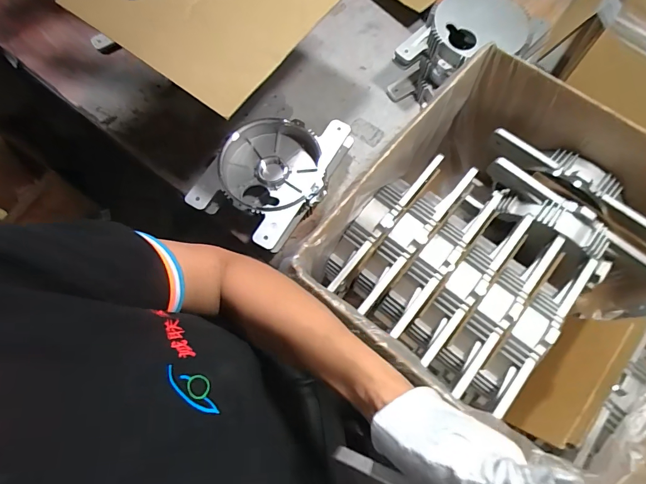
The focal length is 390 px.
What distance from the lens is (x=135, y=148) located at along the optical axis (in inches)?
30.89

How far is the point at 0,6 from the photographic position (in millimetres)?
876

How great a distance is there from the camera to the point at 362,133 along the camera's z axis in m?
0.800

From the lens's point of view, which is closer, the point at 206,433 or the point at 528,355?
the point at 206,433

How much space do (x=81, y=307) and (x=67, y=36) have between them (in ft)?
3.001

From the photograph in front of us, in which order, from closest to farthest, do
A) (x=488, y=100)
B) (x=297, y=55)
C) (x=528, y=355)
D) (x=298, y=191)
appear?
(x=528, y=355)
(x=488, y=100)
(x=298, y=191)
(x=297, y=55)

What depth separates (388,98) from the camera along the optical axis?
0.823 meters

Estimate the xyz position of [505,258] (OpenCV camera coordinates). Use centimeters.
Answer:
(24.3, 2.2, 51.4)

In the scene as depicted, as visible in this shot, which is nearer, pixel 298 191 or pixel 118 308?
pixel 118 308

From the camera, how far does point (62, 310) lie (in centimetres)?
20.3

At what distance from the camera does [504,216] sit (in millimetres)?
573

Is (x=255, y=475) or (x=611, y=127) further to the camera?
(x=611, y=127)

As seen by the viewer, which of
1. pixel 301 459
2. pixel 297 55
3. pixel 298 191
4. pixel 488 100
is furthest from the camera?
pixel 297 55

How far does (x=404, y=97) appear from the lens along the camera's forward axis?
2.705ft

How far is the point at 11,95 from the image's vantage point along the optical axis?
117.2 centimetres

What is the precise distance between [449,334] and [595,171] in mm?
316

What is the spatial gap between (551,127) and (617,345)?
0.301 m

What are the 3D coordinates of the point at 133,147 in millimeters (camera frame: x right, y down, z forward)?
(-386, -193, 787)

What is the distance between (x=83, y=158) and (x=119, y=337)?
1.261 m

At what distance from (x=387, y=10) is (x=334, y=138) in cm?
42.6

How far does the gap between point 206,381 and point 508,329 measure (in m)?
0.382

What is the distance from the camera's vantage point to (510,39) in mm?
720

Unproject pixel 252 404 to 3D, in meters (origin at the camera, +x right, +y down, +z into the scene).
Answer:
(-0.051, 0.118, 0.280)
